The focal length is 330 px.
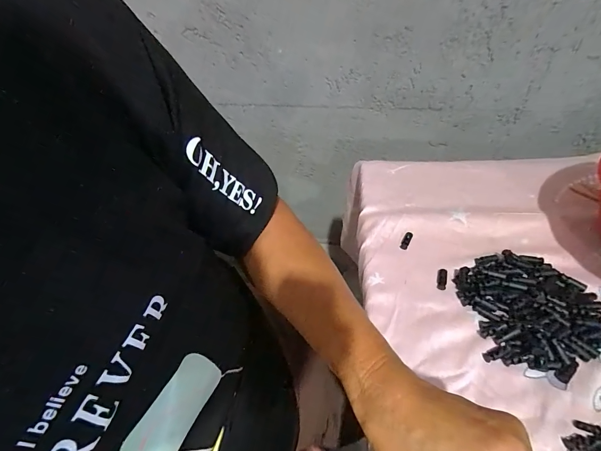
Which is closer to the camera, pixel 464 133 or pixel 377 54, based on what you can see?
pixel 377 54

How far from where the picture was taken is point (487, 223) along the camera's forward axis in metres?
0.426

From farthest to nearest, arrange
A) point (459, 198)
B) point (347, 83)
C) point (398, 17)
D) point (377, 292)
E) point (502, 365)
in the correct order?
point (347, 83), point (398, 17), point (459, 198), point (377, 292), point (502, 365)

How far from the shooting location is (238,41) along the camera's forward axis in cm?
68.1

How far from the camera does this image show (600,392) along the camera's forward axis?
0.957 feet

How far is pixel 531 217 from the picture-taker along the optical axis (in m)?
0.427

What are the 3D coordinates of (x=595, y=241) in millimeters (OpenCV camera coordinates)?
(367, 20, 407)

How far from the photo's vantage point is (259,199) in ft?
1.004

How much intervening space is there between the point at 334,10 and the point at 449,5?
20.6 cm

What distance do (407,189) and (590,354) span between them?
273 mm

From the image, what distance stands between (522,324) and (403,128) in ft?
1.865

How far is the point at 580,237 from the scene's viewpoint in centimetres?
41.2

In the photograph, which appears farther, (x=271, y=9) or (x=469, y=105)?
(x=469, y=105)

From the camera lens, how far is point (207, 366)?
0.739 feet

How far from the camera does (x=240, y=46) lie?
27.07 inches

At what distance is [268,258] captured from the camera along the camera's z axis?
1.021ft

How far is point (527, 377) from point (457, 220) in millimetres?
195

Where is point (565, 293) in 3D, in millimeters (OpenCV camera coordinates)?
(281, 72, 347)

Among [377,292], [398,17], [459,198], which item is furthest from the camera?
[398,17]

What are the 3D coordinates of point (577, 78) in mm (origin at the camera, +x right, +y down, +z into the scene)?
(550, -292, 648)

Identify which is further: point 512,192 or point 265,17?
point 265,17

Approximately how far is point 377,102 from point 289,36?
23.5 centimetres

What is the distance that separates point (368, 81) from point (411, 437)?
26.59 inches
